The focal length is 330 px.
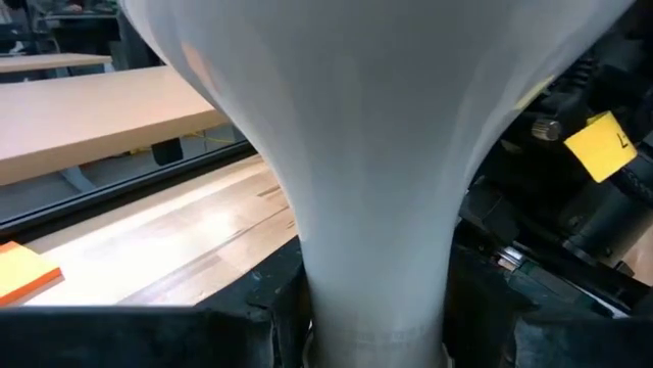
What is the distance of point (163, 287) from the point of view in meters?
0.224

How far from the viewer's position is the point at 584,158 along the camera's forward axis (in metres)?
0.101

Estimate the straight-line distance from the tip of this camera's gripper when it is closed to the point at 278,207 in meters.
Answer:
0.229

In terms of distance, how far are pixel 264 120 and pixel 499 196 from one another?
11.5 centimetres

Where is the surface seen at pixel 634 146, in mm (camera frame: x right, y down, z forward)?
(109, -14, 117)

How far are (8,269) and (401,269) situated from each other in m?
0.278

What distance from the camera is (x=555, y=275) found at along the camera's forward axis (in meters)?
0.127

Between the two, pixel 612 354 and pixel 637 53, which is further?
pixel 637 53

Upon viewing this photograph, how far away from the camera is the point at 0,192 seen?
29.2 centimetres

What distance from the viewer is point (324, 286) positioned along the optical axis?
7.1 centimetres

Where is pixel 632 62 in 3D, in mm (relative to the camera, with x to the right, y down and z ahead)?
(108, -44, 117)

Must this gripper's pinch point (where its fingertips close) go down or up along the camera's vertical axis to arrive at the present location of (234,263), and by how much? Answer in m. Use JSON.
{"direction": "down", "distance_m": 0.039}

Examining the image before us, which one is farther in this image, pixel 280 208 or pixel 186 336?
pixel 280 208

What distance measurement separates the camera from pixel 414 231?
6.0cm

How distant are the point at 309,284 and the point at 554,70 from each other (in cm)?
6.4

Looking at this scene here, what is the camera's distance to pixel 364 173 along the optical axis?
0.174 feet

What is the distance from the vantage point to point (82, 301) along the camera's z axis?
20.8 cm

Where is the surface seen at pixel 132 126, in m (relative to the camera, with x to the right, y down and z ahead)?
(-0.241, -0.073, 0.400)

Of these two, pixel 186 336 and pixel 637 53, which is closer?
pixel 186 336

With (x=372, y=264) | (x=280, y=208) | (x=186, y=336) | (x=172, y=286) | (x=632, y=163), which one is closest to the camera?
(x=186, y=336)

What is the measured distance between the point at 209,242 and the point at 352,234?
24.0cm

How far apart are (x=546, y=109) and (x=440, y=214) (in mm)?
69

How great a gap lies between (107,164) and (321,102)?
0.416 meters

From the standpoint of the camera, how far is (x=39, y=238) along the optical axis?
10.32 inches

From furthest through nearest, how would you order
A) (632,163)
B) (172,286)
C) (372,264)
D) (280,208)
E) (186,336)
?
(280,208)
(172,286)
(632,163)
(372,264)
(186,336)

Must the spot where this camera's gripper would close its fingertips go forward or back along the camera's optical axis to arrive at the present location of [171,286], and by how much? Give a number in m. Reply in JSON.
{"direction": "forward", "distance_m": 0.116}

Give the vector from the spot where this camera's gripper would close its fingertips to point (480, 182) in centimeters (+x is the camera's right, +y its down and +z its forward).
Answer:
(5.2, -2.1, 2.7)
